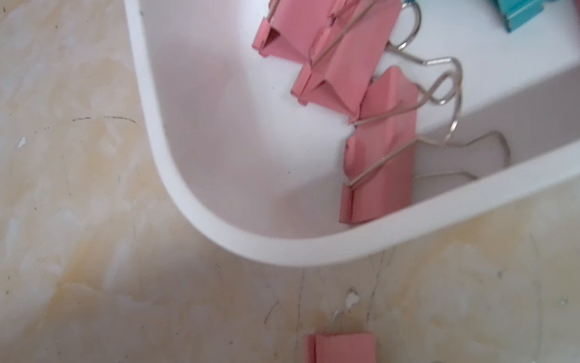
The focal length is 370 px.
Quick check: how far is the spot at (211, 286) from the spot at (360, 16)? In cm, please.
Just about 12.2 cm.
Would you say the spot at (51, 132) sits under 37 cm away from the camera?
yes
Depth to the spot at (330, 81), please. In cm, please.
14.2 cm, roughly.
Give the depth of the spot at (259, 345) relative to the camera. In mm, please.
Somewhere near 148 mm.
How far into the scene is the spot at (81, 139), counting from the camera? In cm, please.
That's 22.2 cm.
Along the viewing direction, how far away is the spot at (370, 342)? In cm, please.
About 12.2 cm from the camera.
